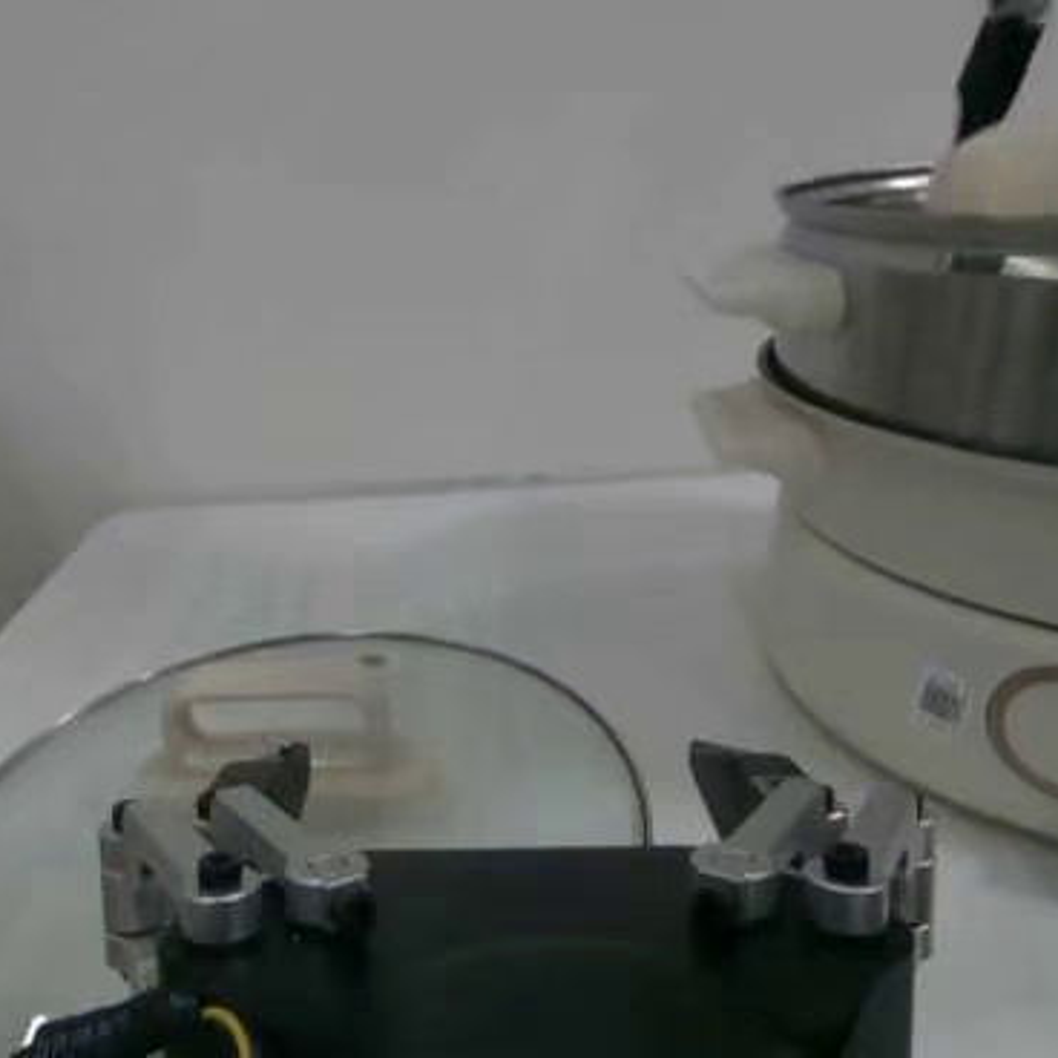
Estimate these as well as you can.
1. From where this photo was taken, how far away is the handle located at (754,435)? [inches] No need to be exact.
15
2. Check whether the width of the handle located at (754,435) is under 0.6 in. True or false?
False.
